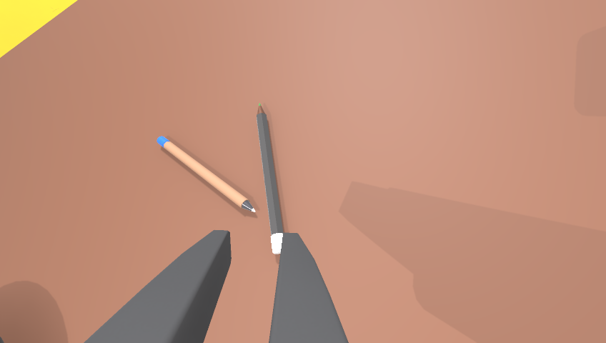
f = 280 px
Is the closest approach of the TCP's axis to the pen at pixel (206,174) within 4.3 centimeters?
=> no
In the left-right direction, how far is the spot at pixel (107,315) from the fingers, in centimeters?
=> It comes to 13.4 centimeters left.
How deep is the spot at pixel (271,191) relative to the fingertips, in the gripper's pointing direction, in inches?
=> The spot at pixel (271,191): 3.2 inches.
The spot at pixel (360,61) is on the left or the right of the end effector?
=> Hmm, right.
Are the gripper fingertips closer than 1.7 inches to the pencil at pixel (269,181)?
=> no
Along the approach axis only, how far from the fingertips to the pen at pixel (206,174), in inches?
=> Roughly 4.3 inches ahead of the tips.
